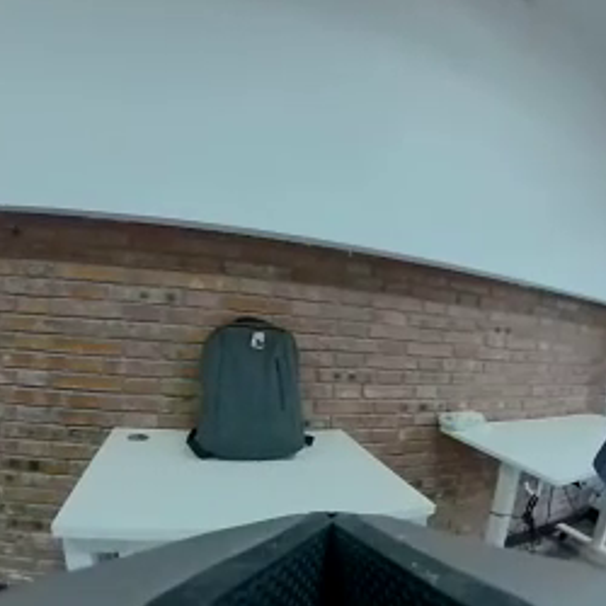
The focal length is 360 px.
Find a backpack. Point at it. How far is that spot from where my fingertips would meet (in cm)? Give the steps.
Where the fingertips would meet: pixel (344, 507), depth ≈ 11.0 cm
Backpack: pixel (248, 391), depth ≈ 99.1 cm
Forward = object depth − fingertip depth = 99.1 − 11.0 = 88.1 cm
Right of the fingertips ≈ -20.4 cm
Down from the fingertips ≈ 8.9 cm
Total distance = √(forward² + right² + down²) = √(88.1² + (-20.4)² + 8.9²) = 90.9 cm
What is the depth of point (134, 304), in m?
1.096
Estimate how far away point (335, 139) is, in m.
1.105
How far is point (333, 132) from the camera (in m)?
1.099
